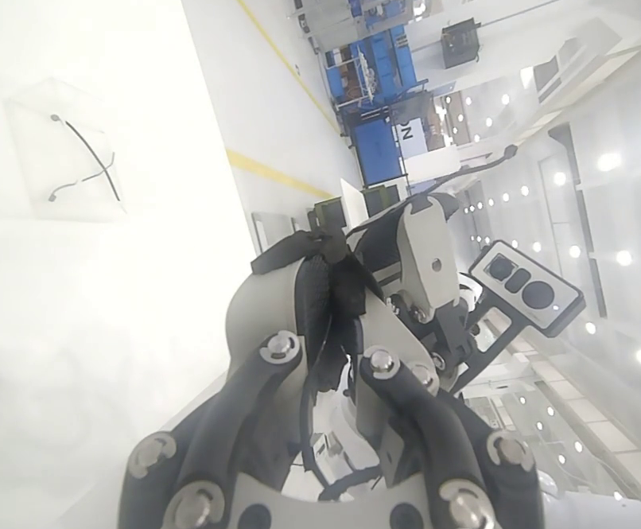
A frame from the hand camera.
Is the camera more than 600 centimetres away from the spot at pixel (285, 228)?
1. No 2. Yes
1
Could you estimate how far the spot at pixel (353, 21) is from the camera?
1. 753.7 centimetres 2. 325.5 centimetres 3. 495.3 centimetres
3
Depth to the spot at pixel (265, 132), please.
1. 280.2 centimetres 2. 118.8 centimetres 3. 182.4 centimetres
1
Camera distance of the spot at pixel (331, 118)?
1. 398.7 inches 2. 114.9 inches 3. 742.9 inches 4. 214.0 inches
4
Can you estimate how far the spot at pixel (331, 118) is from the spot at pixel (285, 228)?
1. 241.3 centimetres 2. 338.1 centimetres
2
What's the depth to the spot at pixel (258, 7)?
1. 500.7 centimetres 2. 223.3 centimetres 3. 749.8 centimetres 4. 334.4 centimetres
4
